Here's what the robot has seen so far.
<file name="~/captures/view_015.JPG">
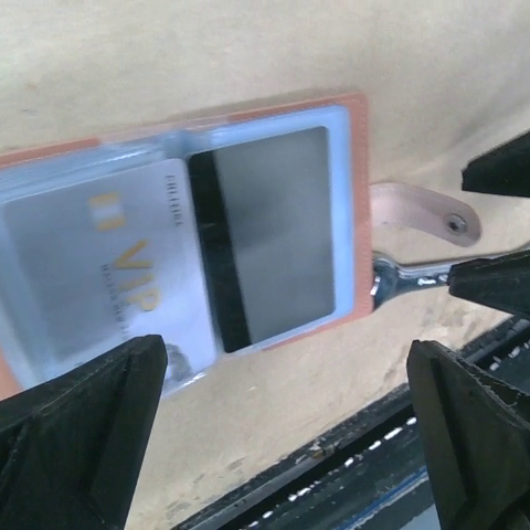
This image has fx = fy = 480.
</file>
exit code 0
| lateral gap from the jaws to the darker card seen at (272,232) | Left 0.7 centimetres |
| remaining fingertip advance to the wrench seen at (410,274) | 8.3 centimetres |
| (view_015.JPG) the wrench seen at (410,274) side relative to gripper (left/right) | Right |
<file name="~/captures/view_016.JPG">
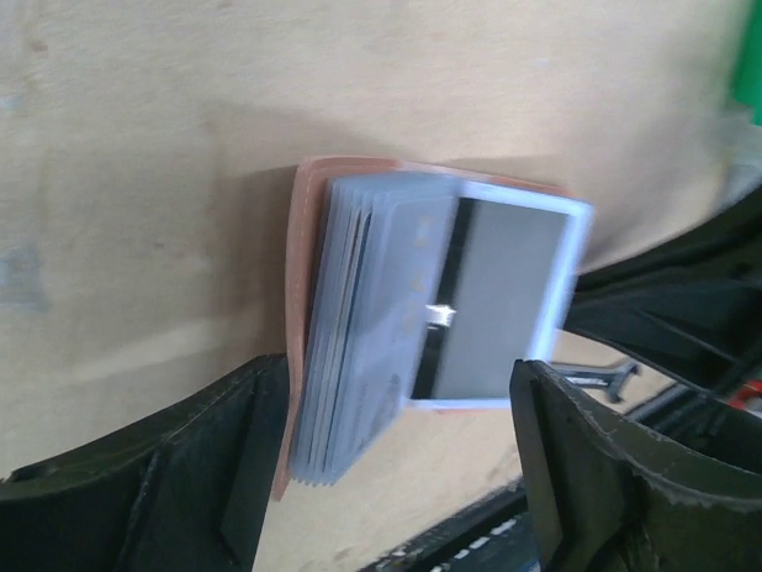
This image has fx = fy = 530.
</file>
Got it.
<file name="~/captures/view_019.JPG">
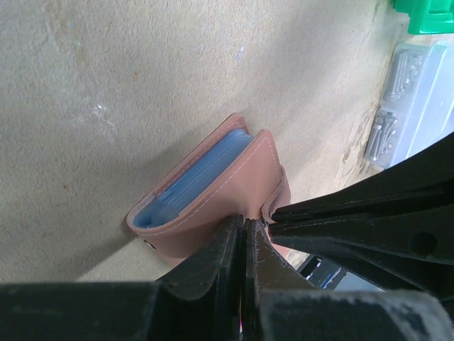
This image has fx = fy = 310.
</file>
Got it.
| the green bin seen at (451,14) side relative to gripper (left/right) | Right |
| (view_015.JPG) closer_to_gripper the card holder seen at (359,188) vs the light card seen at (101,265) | The light card |
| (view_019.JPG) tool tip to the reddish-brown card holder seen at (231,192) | 2.0 centimetres |
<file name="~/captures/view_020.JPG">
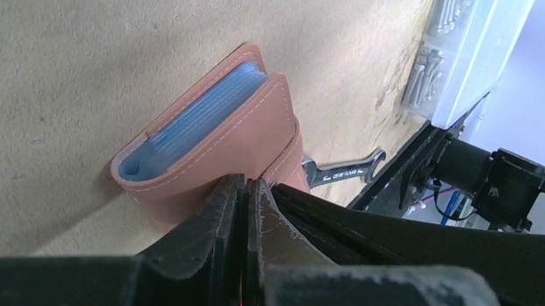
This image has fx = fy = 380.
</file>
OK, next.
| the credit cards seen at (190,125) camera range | 14.0 centimetres |
